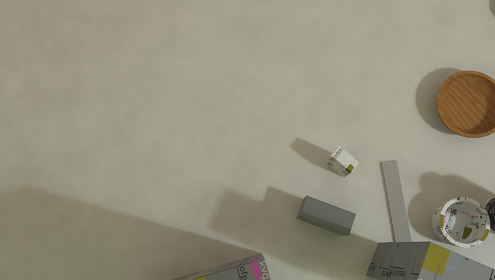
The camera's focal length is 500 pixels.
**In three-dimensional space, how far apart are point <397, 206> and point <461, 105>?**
around 170 mm

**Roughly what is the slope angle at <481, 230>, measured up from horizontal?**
around 87°

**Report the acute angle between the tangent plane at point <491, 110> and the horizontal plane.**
around 43°

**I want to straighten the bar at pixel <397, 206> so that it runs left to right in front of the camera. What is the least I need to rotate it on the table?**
around 83°

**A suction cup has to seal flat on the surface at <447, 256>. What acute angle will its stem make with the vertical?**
around 0°

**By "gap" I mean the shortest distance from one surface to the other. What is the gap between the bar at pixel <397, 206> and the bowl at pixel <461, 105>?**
around 79 mm

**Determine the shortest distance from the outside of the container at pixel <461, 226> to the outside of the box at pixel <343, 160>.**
around 120 mm

